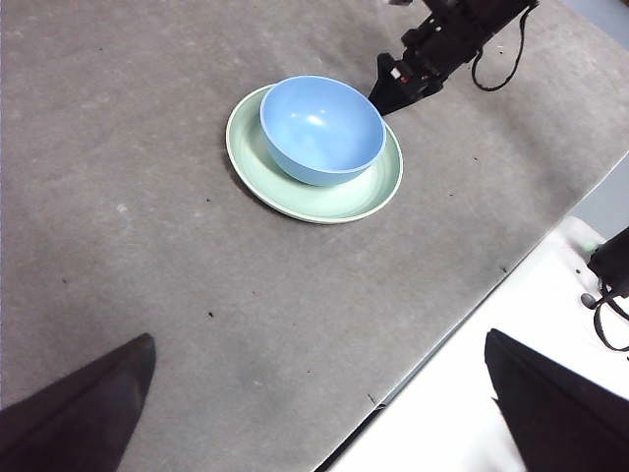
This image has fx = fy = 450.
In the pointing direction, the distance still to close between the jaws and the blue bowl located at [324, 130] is 436 millimetres.
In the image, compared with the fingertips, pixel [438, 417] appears lower.
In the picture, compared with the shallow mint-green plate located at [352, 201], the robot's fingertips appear lower.
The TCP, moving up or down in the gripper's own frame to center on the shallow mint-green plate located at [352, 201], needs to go 64 millimetres down.
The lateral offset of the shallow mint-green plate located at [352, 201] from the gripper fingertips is 32 millimetres right.
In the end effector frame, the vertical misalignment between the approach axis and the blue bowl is 4 millimetres up.
